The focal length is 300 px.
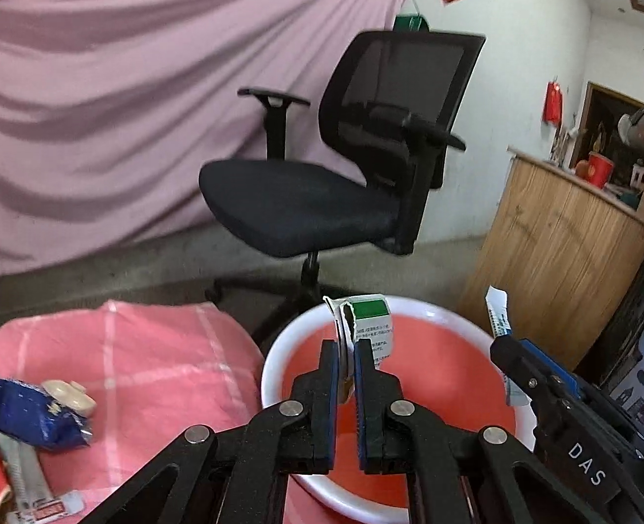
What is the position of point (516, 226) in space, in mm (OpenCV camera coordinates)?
(469, -92, 621)

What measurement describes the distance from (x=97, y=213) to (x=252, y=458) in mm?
978

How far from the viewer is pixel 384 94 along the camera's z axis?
718 mm

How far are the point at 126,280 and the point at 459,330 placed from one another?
43.57 inches

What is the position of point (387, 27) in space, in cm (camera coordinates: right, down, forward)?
(22.9, -89.6, 87.7)

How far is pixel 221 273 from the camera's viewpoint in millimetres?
1175

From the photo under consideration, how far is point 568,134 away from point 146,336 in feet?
12.468

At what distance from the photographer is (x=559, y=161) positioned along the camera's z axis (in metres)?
2.367

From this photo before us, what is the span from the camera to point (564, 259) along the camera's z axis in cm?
52.3

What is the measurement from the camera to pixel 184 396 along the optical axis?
19.8 centimetres

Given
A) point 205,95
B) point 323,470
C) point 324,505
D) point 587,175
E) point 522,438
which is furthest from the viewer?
point 205,95

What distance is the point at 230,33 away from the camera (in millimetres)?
693

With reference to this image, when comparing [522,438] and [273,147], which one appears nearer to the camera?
[522,438]

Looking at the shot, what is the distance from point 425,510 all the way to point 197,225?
1036 mm

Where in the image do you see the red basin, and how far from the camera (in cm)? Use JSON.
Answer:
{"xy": [444, 368], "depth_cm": 35.3}

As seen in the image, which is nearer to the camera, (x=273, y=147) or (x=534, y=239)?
(x=534, y=239)

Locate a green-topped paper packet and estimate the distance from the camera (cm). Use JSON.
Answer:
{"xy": [371, 329], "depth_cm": 15.3}

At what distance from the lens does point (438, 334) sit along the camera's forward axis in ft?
1.174

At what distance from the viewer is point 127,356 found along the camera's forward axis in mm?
216
